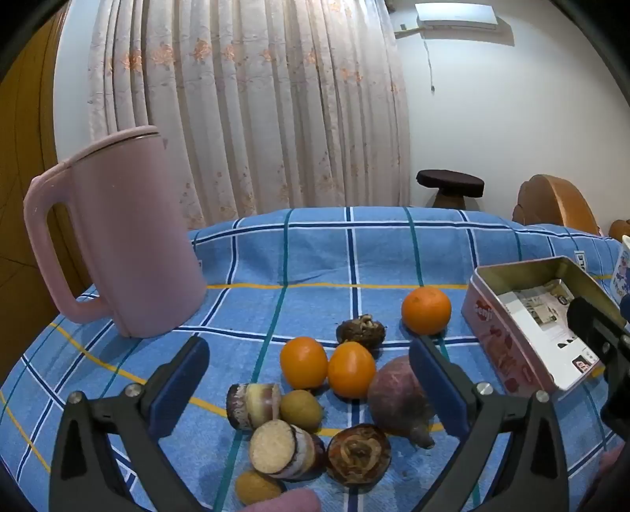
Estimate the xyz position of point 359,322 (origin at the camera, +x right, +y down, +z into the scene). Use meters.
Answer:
(0.040, 0.041, 0.180)

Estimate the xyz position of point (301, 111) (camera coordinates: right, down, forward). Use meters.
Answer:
(-0.036, -0.823, 1.061)

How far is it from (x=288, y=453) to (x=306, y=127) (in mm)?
1310

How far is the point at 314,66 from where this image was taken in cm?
91.8

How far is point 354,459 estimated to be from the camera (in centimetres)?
9.8

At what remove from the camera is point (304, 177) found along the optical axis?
4.055 ft

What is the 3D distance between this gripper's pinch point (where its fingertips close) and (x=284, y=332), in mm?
92

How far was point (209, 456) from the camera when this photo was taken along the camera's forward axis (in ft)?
0.376

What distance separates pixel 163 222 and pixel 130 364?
0.151m

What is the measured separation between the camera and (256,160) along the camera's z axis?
1017 millimetres

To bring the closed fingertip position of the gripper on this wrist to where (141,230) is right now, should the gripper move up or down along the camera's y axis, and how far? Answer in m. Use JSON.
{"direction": "up", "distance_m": 0.071}

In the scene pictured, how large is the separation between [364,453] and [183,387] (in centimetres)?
9.9

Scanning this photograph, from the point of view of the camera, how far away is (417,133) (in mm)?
1942

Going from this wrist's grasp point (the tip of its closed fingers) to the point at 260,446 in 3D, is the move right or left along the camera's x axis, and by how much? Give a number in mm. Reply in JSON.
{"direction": "left", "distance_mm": 26}

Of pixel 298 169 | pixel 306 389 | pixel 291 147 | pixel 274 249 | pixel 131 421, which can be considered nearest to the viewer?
pixel 131 421

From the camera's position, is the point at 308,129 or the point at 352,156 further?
the point at 352,156

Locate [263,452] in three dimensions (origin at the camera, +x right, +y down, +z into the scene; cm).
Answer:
(-2.4, 9.8, 10.0)

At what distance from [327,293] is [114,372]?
9.86 inches

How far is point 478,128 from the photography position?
1.548 m

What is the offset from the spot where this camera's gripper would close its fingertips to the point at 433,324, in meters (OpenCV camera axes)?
(0.106, 0.012, 0.050)

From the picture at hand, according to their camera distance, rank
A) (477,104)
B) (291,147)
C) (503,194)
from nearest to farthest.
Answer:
(291,147) < (477,104) < (503,194)

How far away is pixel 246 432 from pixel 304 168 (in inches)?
49.82

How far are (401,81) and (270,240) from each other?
2.381 metres

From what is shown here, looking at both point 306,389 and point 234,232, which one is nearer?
point 306,389

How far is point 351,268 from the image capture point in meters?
0.274

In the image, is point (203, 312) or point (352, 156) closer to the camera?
point (203, 312)

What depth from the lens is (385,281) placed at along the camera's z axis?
0.258 m
